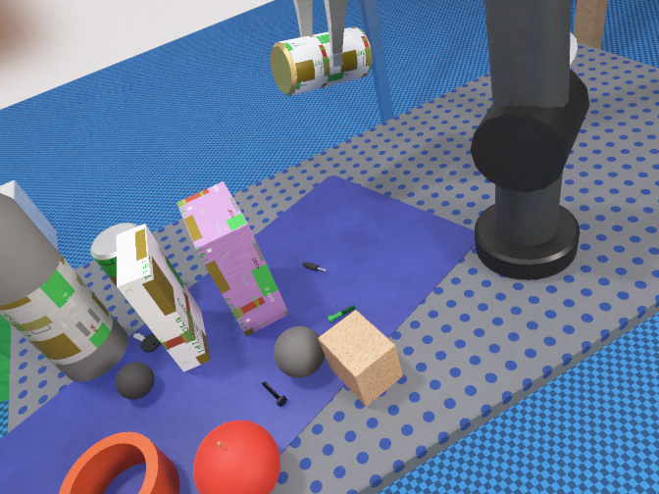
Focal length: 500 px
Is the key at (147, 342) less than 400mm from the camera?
Nope
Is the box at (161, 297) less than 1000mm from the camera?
Yep
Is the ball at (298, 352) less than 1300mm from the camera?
Yep
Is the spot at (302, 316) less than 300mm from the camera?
Nope
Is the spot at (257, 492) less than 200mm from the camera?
Nope
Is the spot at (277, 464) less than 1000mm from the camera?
Yep
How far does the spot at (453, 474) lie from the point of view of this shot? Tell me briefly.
It's about 1334mm away.
